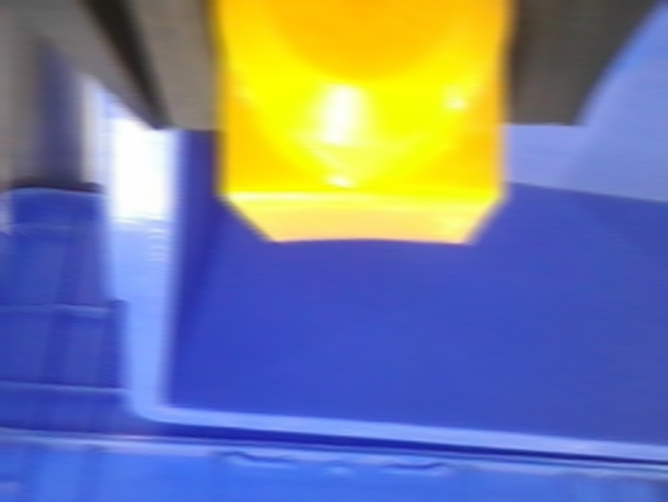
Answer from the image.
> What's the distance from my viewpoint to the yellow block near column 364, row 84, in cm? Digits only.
7.9
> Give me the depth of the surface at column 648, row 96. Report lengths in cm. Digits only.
46.4
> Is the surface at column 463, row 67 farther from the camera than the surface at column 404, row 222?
no
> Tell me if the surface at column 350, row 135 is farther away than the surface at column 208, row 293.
no
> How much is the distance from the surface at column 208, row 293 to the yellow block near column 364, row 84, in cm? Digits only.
37.4
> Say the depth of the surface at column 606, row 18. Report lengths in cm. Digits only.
9.3
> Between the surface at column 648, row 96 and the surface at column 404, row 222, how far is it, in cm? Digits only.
40.1
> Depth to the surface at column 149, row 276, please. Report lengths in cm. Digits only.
30.6
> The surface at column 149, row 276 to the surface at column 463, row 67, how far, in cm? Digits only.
24.1
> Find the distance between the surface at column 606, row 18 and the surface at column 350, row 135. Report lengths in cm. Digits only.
3.2
